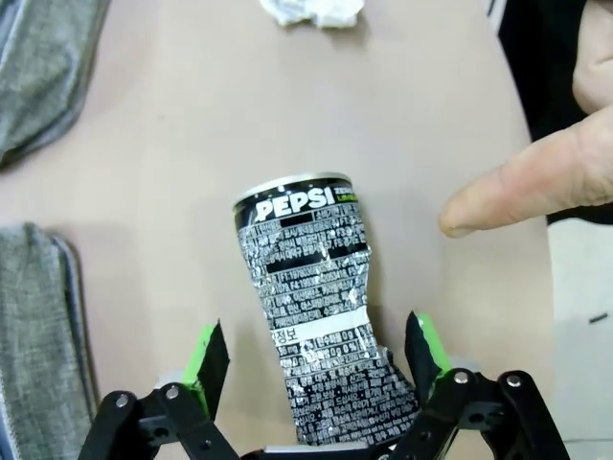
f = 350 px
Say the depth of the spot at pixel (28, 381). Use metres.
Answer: Maybe 0.135m.
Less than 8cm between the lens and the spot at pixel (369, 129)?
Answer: no
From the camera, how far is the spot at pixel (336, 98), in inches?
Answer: Approximately 6.9in.
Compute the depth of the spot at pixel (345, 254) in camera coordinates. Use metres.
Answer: Its depth is about 0.121m.
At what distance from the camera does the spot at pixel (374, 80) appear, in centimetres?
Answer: Estimated at 17.1cm.
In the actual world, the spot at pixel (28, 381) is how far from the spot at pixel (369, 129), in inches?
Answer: Roughly 9.0in in a straight line.
